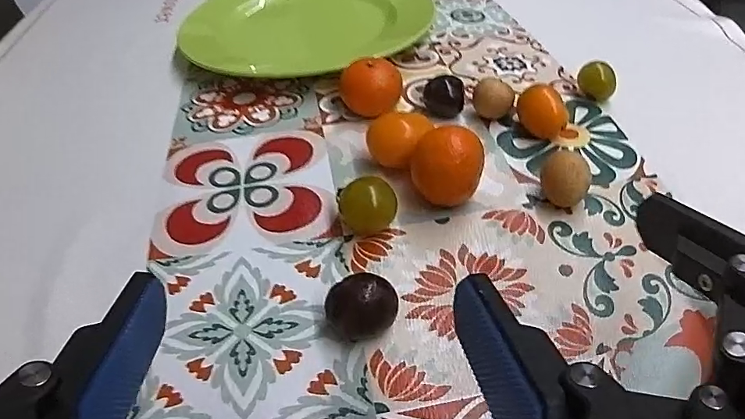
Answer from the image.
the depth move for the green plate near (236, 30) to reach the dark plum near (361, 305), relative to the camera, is closer
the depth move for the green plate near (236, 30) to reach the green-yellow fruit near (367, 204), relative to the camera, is closer
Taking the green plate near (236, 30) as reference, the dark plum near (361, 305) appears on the right side in the photo.
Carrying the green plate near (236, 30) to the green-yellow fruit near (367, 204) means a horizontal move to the right in the frame.
